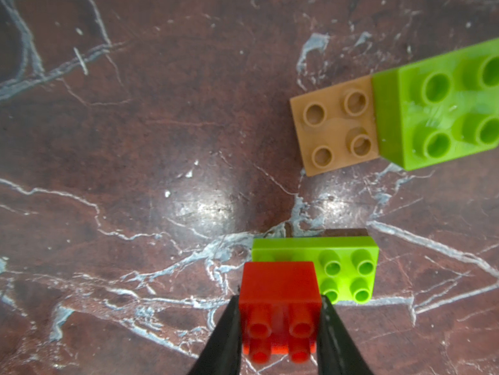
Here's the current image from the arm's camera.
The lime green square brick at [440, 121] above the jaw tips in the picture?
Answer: Yes.
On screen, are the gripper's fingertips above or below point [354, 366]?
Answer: Above.
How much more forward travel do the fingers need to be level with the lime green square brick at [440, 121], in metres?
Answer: 0.009 metres.
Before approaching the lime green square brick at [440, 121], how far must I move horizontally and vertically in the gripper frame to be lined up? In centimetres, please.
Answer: 5.2 centimetres right; 7.3 centimetres up.
